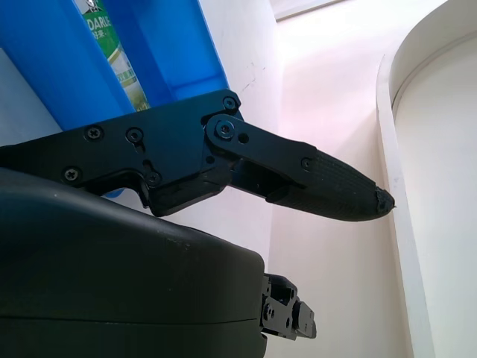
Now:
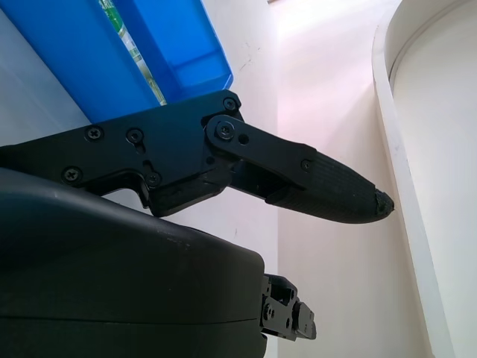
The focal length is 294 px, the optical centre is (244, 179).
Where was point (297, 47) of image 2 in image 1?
[301, 68]
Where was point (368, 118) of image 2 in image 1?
[369, 145]
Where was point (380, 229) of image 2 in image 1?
[375, 261]
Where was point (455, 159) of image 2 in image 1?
[455, 194]
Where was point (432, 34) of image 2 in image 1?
[437, 67]
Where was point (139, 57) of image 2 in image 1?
[134, 79]
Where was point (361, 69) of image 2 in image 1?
[365, 96]
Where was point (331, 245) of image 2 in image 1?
[323, 273]
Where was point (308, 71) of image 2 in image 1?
[312, 94]
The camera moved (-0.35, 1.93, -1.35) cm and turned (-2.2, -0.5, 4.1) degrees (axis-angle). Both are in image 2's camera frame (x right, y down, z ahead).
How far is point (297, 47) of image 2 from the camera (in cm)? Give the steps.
Match in image 1: (301, 68)
Lens distortion: small
Without the rotation = (301, 68) rotated by (2.2, 0.5, -4.1) degrees = (296, 51)
Disparity in y = 51 - 47 = 4 px, too small to triangulate
Estimated depth ~ 91.6 cm
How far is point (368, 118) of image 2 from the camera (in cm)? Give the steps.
Match in image 1: (369, 145)
Lens distortion: small
Without the rotation = (369, 145) rotated by (2.2, 0.5, -4.1) degrees = (370, 124)
Disparity in y = 124 - 118 = 6 px, too small to triangulate
Estimated depth ~ 71.9 cm
